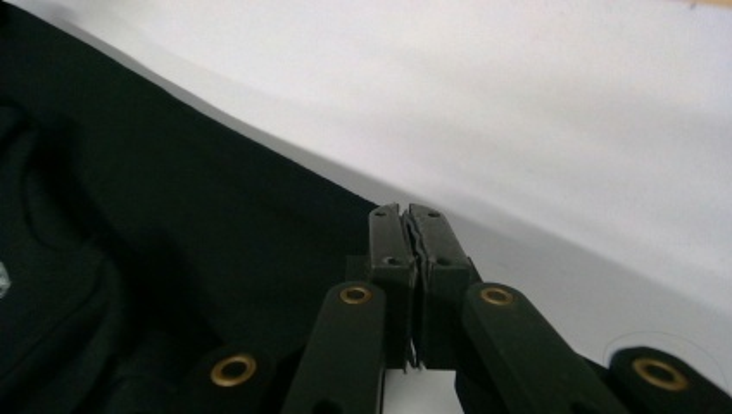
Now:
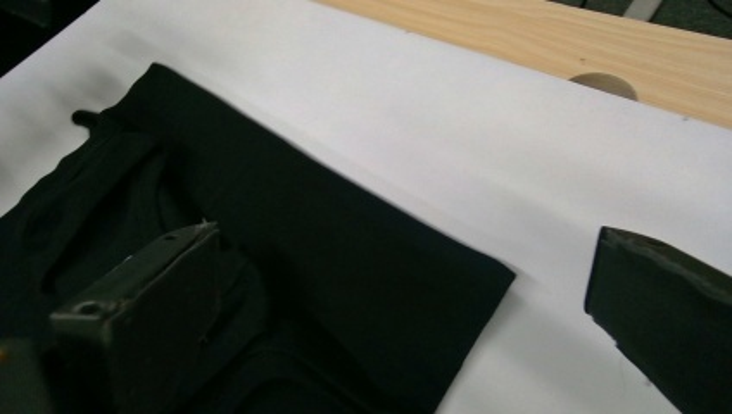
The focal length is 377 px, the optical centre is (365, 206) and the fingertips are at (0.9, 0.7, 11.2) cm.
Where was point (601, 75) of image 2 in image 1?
out of view
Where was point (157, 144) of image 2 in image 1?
[22, 119]
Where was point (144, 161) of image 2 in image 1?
[9, 142]
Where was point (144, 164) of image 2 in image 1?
[7, 145]
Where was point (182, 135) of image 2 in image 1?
[64, 106]
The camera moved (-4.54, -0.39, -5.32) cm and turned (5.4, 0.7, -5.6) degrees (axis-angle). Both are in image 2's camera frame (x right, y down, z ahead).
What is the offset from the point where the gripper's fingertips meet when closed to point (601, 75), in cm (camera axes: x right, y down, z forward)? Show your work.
Same point in image 1: out of view, so can't triangulate
Depth by eye: about 27.0 cm
Right of the camera: about 17.1 cm
Down from the camera: about -9.6 cm
From the fingertips = (right, down, depth) - fingertips = (17.1, -9.6, 27.0) - (0.9, 0.7, 11.2) = (16.2, -10.3, 15.8) cm
Would closing now pinch that exact spot? no
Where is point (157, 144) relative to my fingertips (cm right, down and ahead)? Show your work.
Same point in image 1: (22, 119)
Lens distortion: small
With the camera's turn undone = (22, 119) rotated by (-5.4, -0.7, 5.6) degrees = (29, 122)
Parallax in x = 29 - 157 = -128 px
Pixels from centre = 29 - 365 = -336 px
Depth = (focal length * move right - pixels from centre * move ahead) / parallax = (377 * (-4.54) - (-336) * (-5.32)) / (-128) = (-1711.58 - 1787.52) / (-128) = -3499.1 / (-128) = 27.3 cm
Right of the camera: about -15.2 cm
Down from the camera: about -4.6 cm
From the fingertips = (right, down, depth) - fingertips = (-15.2, -4.6, 27.3) - (0.9, 0.7, 11.2) = (-16.1, -5.3, 16.1) cm
Would closing now pinch that exact spot? no
